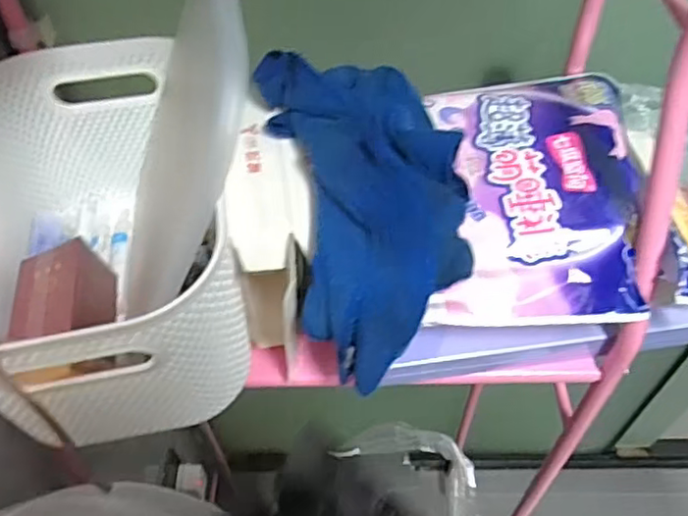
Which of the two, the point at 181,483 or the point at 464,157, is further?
the point at 181,483

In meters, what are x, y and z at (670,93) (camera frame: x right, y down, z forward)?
(0.188, -0.094, 0.363)

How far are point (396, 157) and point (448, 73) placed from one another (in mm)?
257

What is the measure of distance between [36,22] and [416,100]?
307 millimetres

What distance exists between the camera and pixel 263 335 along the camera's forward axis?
463 millimetres

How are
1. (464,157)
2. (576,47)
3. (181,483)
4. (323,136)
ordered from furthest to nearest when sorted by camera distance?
(181,483)
(576,47)
(464,157)
(323,136)

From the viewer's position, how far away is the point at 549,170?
44.4 cm

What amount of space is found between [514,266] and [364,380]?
123mm

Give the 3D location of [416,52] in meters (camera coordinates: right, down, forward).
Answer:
(0.073, -0.207, 0.634)

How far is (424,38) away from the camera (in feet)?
2.06

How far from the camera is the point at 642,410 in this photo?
1.16 metres

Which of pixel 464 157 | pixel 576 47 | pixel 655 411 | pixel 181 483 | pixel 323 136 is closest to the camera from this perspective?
pixel 323 136

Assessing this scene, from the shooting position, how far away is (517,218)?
425 millimetres

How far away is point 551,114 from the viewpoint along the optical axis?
18.92 inches

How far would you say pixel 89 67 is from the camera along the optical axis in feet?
1.56

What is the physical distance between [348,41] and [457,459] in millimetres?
428

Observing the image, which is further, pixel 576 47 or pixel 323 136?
pixel 576 47

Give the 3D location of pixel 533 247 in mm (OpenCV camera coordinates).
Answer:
(125, -7, 417)

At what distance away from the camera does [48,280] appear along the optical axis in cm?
43.7

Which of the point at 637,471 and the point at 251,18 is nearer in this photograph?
the point at 251,18

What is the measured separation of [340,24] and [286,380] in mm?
385

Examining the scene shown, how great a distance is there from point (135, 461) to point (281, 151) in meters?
0.72

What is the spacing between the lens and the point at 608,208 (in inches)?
16.83
